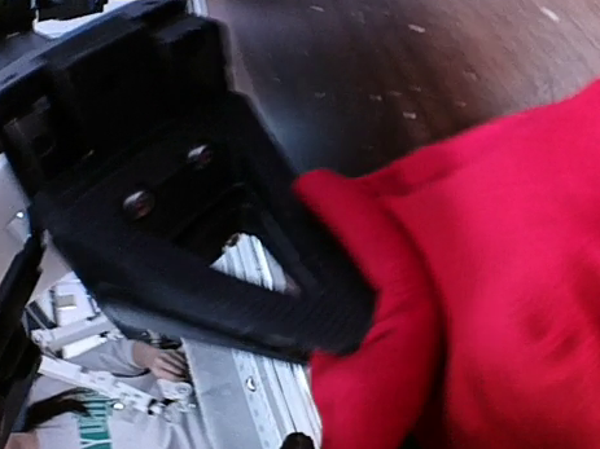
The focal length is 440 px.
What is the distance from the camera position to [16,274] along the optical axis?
104 mm

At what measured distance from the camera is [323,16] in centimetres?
12.7

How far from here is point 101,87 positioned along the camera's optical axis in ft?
0.308

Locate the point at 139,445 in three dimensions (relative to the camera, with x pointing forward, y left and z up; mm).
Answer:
(858, 367, -492)

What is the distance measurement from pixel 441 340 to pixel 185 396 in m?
0.961

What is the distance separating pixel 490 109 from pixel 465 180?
0.014m

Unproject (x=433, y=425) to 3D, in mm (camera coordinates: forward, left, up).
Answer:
(80, -26, -41)

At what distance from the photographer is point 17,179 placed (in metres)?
0.096

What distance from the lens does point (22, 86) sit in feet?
0.279

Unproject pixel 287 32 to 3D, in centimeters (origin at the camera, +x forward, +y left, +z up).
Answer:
(15.4, 0.6, 7.1)

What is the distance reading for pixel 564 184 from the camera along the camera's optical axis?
59 mm

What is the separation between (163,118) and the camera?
113mm

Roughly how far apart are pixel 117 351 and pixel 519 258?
41.85 inches

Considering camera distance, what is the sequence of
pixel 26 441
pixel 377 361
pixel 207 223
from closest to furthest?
pixel 377 361 → pixel 207 223 → pixel 26 441

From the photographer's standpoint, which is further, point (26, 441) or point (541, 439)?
point (26, 441)

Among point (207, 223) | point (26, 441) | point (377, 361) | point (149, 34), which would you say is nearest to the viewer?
point (377, 361)

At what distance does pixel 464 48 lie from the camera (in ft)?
0.255

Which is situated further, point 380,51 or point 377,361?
point 380,51

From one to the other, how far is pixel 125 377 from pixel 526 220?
3.399ft

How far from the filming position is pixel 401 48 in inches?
3.77

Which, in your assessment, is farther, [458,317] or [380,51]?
[380,51]

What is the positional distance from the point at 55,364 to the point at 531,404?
3.592 ft

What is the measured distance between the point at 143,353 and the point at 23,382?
962mm
